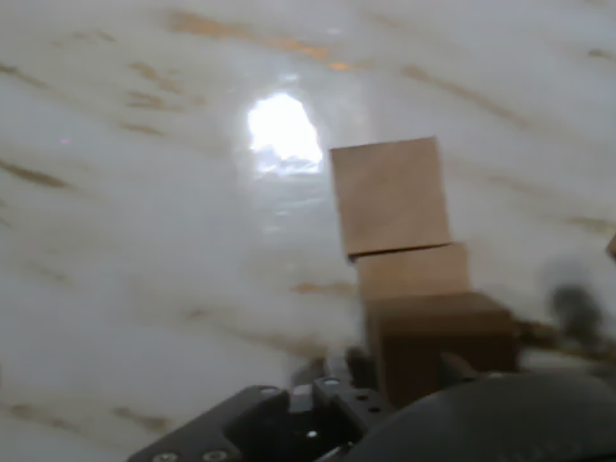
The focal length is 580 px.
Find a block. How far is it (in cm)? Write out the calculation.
Location: (386, 175)
Opposite edges: (383, 144), (398, 250)
Size in pixels = √((398 - 383)² + (250 - 144)²) = 107 px
Physical size ≈ 5.7 cm
Depth = focal length · physical size / size in pixels = 580 · 5.7 / 107 = 30.9 cm
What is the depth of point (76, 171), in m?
0.380
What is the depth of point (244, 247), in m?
0.376
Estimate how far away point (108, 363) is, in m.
0.387
